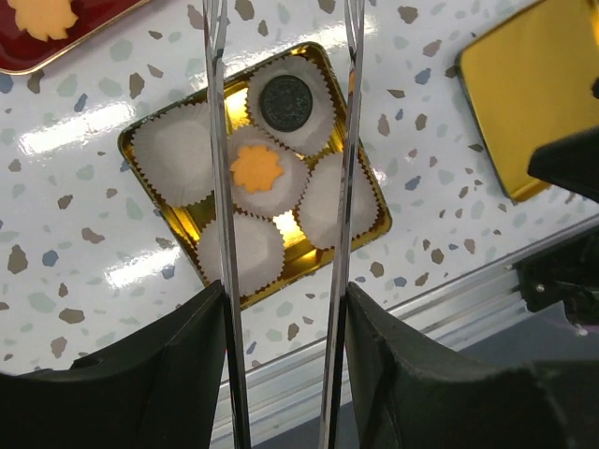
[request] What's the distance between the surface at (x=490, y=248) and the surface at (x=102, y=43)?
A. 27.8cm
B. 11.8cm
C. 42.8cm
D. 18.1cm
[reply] C.
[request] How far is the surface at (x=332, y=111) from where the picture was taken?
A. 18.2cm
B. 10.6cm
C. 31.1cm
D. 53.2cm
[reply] C.
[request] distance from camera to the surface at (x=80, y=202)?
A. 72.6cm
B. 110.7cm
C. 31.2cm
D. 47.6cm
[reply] C.
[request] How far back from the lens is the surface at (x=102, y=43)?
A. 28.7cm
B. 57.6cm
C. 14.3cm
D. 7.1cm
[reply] A.
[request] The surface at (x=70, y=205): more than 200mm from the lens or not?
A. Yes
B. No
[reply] A.
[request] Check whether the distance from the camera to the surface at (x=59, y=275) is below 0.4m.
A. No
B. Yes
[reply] B.
